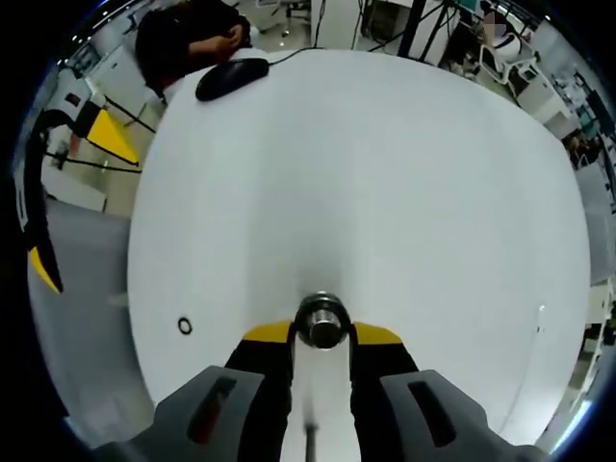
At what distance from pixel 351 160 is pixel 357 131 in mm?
39

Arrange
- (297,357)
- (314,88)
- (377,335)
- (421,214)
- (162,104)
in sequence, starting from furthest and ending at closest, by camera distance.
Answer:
(162,104) → (314,88) → (421,214) → (297,357) → (377,335)

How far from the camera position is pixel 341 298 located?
0.16m

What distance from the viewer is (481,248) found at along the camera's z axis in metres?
0.17

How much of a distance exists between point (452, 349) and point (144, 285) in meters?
0.34

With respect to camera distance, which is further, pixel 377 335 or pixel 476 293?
pixel 476 293

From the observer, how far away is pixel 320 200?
179 millimetres

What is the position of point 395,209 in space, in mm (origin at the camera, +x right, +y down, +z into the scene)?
(73, -24, 177)

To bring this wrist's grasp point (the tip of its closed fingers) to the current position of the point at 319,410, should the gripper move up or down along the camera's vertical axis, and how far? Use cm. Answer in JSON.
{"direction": "down", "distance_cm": 10.5}

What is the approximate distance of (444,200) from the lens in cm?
17.9

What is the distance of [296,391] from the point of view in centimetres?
14.7

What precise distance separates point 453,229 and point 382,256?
86mm

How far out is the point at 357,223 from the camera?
175mm

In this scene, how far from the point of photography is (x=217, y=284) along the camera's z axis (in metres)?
0.17

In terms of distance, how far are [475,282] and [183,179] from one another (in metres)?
0.33

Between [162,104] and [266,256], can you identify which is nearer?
[266,256]

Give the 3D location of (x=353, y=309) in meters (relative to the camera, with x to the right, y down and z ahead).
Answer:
(0.032, 0.062, 0.161)

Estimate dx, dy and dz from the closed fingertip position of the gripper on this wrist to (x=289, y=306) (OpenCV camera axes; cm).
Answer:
(-2.5, -0.3, 3.7)

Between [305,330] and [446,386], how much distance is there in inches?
3.48

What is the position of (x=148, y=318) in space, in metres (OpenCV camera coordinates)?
(-0.185, 0.092, 0.157)

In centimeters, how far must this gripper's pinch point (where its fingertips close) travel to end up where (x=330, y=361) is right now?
5.5

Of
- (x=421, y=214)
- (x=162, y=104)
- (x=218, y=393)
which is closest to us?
(x=218, y=393)

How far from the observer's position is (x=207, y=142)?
193mm

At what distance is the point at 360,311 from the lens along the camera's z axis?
0.16 metres

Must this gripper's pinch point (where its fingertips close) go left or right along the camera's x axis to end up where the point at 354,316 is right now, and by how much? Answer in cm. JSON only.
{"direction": "right", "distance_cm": 2.9}

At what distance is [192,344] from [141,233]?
13.7 centimetres
